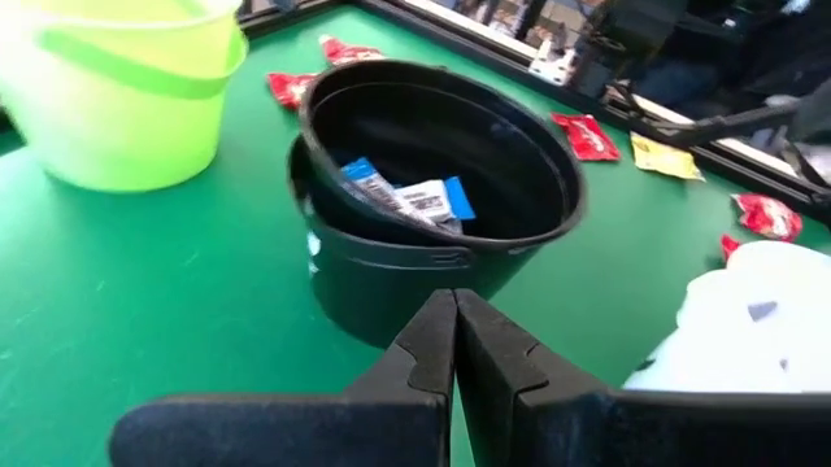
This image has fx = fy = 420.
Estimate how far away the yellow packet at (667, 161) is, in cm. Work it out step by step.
Real size ≈ 9.3 cm
Opposite edges: (632, 149), (702, 173)
Size in pixels = √((702 - 632)² + (173 - 149)²) = 74 px
Depth = focal length × real size / size in pixels = 420 × 9.3 / 74 = 52.8 cm
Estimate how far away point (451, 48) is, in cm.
59.6
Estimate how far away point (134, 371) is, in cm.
20.1
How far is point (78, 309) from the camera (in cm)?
21.3
